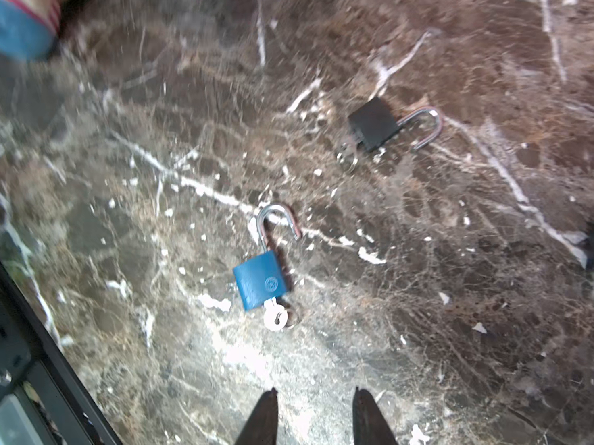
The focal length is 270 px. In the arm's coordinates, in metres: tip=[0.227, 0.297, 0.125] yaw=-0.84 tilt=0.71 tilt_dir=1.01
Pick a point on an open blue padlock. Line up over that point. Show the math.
Open blue padlock: pixel (260, 280)
Going straight down, the gripper lands at: (345, 356)
Gap right in the image ≈ -0.062 m
Gap up in the image ≈ 0.053 m
Image right, in the arm's axes = (cos(yaw), sin(yaw)) = (cos(-0.84), sin(-0.84)) = (0.667, -0.745)
Image up, in the arm's axes = (-sin(yaw), cos(yaw)) = (0.745, 0.667)
Move = gap right · image right + gap up · image up = -0.062 · (0.667, -0.745) + 0.053 · (0.745, 0.667) = (-0.002, 0.082) m
New position = tip + move = (0.227, 0.297) + (-0.002, 0.082) = (0.225, 0.379) m
Distance to move = √((-0.002)² + 0.082²) = 0.082 m
Lined up already (within 0.02 m)? 0.082 ≥ 0.02, so no
